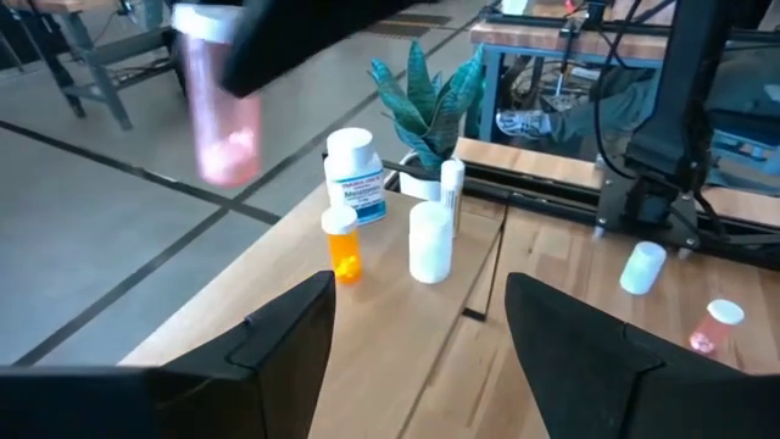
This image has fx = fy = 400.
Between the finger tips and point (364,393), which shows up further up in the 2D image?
the finger tips
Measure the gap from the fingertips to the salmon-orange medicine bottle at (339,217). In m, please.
0.191 meters
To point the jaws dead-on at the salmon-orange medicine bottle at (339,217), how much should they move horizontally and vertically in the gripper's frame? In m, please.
0.050 meters to the left, then 0.041 meters down
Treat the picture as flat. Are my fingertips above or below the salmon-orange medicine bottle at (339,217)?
below
